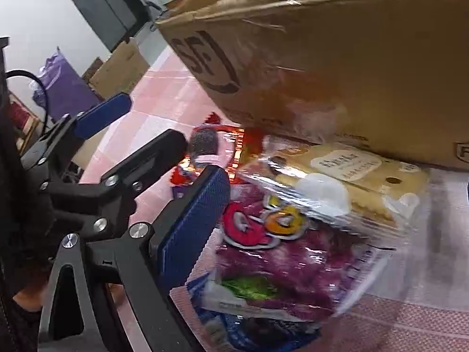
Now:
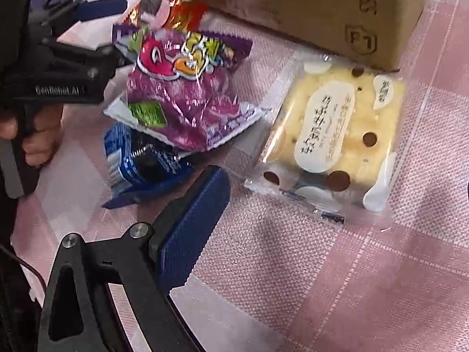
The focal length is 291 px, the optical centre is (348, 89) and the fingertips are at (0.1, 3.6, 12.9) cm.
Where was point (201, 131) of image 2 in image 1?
[324, 293]
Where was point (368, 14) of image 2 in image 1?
out of view
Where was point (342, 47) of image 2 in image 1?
[448, 159]
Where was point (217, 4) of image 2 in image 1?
[281, 130]
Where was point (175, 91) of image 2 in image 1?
[279, 259]
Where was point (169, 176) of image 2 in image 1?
[288, 338]
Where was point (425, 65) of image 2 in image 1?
out of view
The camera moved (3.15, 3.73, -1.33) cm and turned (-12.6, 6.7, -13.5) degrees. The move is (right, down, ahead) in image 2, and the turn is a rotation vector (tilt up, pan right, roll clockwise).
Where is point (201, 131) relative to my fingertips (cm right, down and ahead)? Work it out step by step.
Match in image 1: (324, 293)
Lens distortion: too large to triangulate
Estimated depth ≈ 12.9 cm
Right of the camera ≈ -7.2 cm
Down from the camera ≈ 2.0 cm
Offset = (right, down, depth) − fingertips = (-7.2, 2.0, 12.9) − (0.1, 3.6, 12.9) = (-7.3, -1.6, 0.0) cm
Would the fingertips close on that exact spot? no
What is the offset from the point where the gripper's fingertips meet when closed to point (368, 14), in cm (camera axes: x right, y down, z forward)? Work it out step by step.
Match in image 1: out of view, so can't triangulate
Estimated depth ≈ 13.3 cm
Right of the camera = (x − centre x) × depth ÷ focal length = (368 − 348) × 13.3 ÷ 291 = 0.9 cm
Down from the camera = (y − centre y) × depth ÷ focal length = (14 − 89) × 13.3 ÷ 291 = -3.4 cm
Offset = (right, down, depth) − fingertips = (0.9, -3.4, 13.3) − (0.1, 3.6, 12.9) = (0.8, -7.0, 0.4) cm
Would the fingertips close on that exact spot? no
